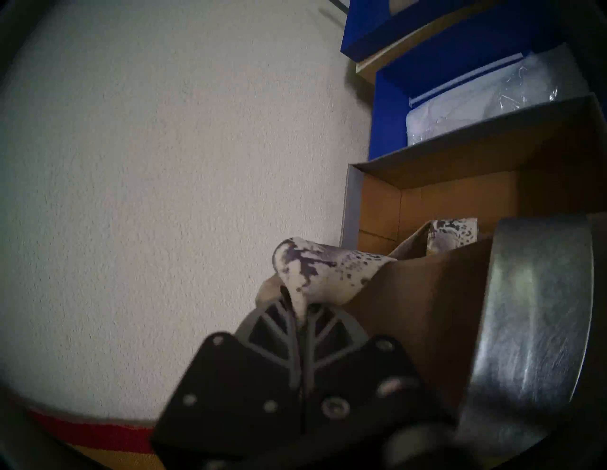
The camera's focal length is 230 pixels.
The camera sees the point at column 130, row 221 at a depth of 21cm.
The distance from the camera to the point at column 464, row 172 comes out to 26cm.
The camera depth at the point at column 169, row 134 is 24cm.
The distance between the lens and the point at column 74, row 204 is 18cm.
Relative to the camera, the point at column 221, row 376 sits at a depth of 6cm.
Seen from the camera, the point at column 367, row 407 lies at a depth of 5cm.
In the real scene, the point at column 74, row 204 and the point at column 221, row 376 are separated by 23cm, point to point.
